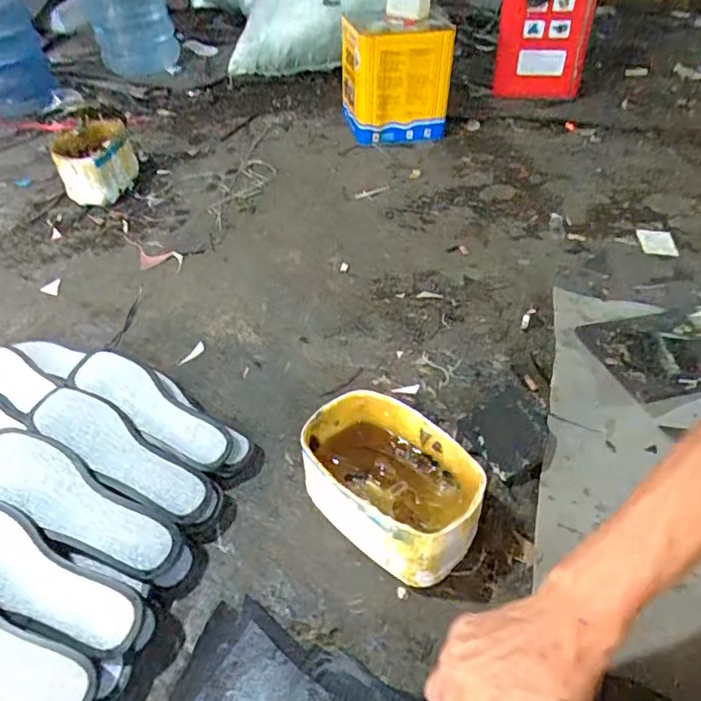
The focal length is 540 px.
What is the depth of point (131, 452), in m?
0.62
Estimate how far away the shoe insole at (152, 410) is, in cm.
68.1
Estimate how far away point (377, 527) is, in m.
0.53
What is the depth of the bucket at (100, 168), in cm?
123.3
